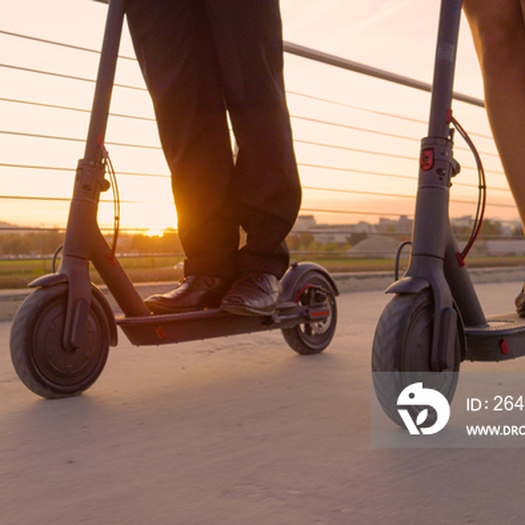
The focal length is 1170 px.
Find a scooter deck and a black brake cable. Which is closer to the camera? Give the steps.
Scooter deck: at (215, 324), depth ~ 235.6 cm
Black brake cable: at (479, 189), depth ~ 211.3 cm
Depths: 211.3 < 235.6
Closer: black brake cable
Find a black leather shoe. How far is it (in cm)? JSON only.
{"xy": [189, 295], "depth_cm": 239.6}
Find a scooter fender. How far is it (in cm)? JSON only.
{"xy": [95, 293], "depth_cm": 222.0}
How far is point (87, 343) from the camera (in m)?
2.185
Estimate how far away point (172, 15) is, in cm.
240.1
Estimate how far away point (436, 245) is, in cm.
194.5
